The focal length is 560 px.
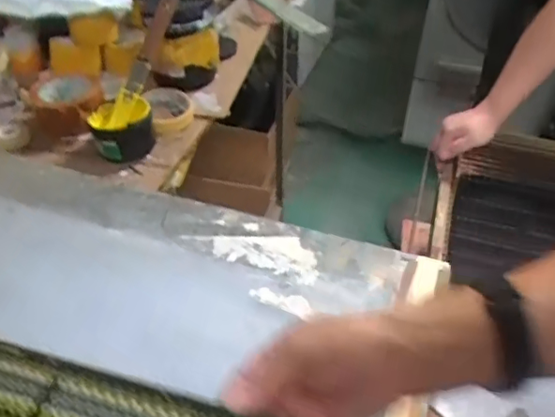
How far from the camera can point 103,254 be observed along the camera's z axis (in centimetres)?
61.3

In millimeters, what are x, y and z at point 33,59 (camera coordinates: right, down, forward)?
(-412, -251, 942)

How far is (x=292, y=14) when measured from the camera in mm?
1138

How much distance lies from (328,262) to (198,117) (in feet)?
1.243

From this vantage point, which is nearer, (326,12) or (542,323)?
(542,323)

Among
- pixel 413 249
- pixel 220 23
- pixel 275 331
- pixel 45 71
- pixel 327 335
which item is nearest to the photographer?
pixel 327 335

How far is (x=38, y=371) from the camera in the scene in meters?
0.406

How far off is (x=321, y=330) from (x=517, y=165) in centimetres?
69.3

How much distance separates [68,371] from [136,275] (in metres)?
0.201

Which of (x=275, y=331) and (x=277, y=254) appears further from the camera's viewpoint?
(x=277, y=254)

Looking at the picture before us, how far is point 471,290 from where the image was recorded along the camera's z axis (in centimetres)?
37.2

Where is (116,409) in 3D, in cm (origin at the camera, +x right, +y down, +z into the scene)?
(-10.8, 13.5, 37.6)

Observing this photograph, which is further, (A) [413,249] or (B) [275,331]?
(A) [413,249]

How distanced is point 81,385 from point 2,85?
638 millimetres

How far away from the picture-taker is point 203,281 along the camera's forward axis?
60.3cm

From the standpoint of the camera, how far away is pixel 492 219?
0.957 meters

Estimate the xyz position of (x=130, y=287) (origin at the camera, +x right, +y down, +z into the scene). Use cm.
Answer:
(-15.5, 8.4, 58.8)

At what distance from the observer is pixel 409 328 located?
357 mm

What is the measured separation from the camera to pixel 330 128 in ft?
7.616

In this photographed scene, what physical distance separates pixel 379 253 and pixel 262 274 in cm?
13.9

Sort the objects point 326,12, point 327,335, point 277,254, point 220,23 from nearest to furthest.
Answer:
point 327,335 → point 277,254 → point 220,23 → point 326,12

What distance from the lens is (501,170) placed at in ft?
3.010

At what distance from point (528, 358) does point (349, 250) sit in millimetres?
281
